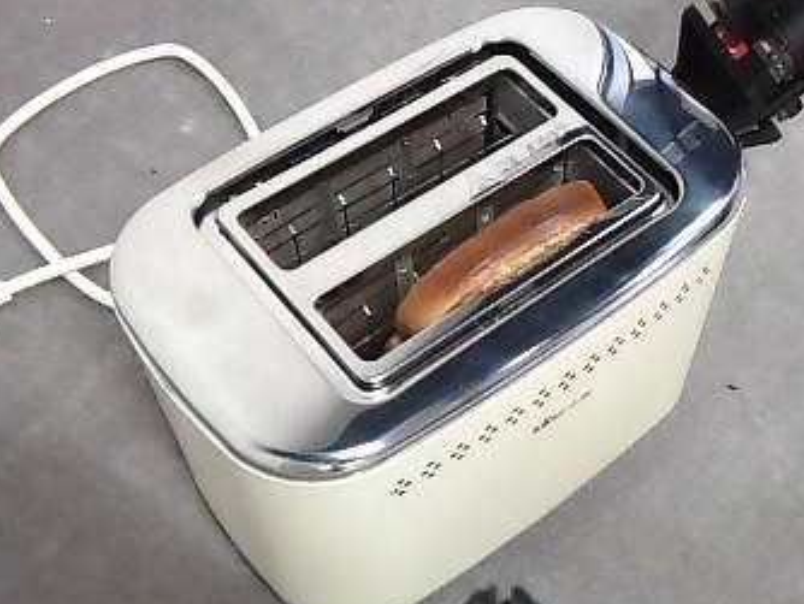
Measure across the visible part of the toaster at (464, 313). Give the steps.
True span: about 21.2 cm
Edge pixels: (331, 96), (573, 490)
Apparent span = sqrt((573 - 331)^2 + (490 - 96)^2) = 462 px
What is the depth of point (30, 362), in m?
0.594
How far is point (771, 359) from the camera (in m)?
0.615
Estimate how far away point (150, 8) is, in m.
0.737
